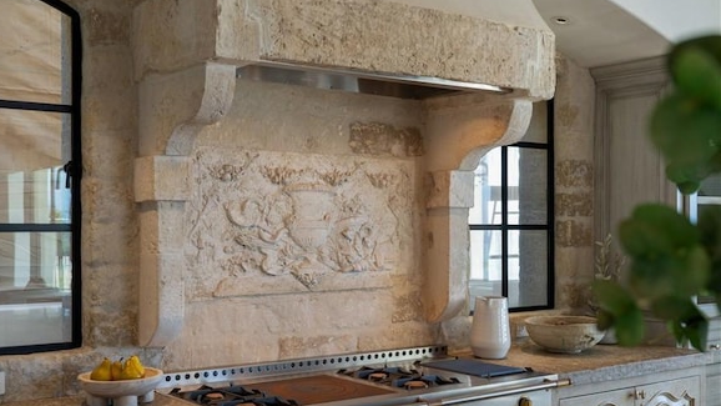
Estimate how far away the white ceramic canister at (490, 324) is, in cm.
373.4
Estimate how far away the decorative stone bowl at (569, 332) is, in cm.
395.3
